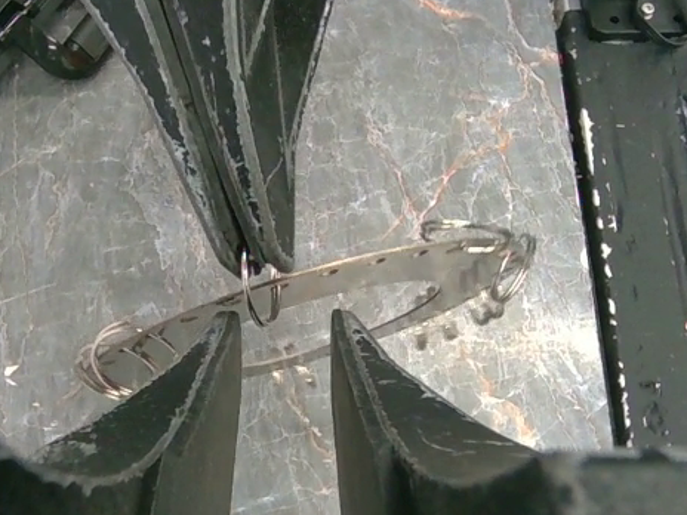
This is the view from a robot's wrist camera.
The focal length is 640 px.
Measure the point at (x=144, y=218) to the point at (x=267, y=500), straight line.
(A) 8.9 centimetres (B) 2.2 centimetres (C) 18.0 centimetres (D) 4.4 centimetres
C
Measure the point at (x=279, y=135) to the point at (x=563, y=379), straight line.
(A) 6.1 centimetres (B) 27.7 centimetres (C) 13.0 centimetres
B
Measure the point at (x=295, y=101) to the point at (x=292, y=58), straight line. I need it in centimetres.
1.0 centimetres
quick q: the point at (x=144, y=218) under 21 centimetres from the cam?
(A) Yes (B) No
B
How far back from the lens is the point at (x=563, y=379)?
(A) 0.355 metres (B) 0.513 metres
A
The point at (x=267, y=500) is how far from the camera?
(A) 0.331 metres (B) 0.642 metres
A
